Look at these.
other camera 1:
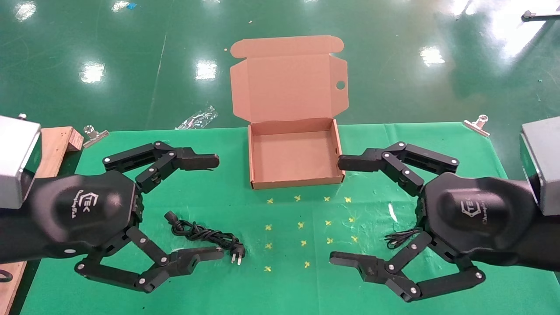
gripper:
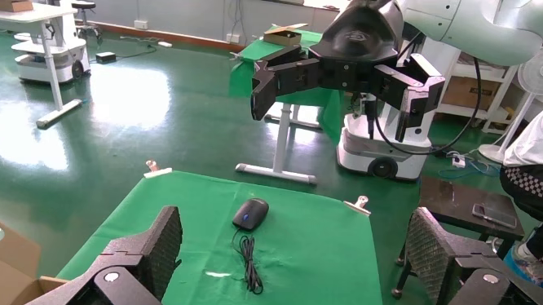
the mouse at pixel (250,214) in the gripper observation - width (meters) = 0.063
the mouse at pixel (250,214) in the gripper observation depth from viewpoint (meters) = 0.810
